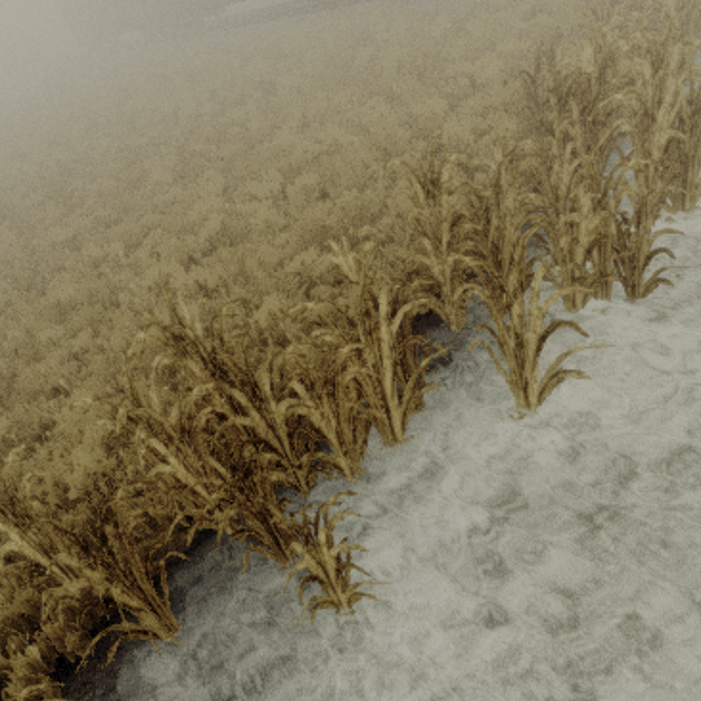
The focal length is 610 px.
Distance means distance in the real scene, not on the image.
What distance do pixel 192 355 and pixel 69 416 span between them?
222 cm

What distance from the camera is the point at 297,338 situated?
7.07 meters

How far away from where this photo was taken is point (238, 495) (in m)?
4.53

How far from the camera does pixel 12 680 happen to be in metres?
4.38

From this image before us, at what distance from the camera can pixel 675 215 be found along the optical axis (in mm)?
7139

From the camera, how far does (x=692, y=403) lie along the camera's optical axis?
5387 mm

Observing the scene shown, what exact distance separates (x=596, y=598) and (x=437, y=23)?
50.3 feet

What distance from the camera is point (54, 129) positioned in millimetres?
25704

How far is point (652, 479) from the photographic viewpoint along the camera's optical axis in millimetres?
4956

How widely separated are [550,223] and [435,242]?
1.02m

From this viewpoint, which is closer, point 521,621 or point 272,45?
point 521,621

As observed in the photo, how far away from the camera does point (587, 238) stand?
19.0 feet

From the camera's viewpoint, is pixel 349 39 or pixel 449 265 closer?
pixel 449 265

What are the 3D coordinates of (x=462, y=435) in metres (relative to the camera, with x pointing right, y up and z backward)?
(0.96, -0.75, -5.67)

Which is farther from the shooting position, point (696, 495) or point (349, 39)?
point (349, 39)

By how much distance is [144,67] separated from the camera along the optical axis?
30618mm

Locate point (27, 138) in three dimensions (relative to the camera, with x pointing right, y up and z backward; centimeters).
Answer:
(-1427, 936, -2514)

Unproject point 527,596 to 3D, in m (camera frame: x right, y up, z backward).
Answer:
(1.19, -1.70, -4.52)

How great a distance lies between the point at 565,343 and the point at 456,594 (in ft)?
9.04

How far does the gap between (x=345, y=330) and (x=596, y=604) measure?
11.6ft

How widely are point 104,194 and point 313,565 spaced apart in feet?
41.8

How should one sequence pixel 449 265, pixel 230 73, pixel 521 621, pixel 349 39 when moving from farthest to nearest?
pixel 230 73, pixel 349 39, pixel 449 265, pixel 521 621

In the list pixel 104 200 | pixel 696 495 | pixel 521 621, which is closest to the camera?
pixel 521 621
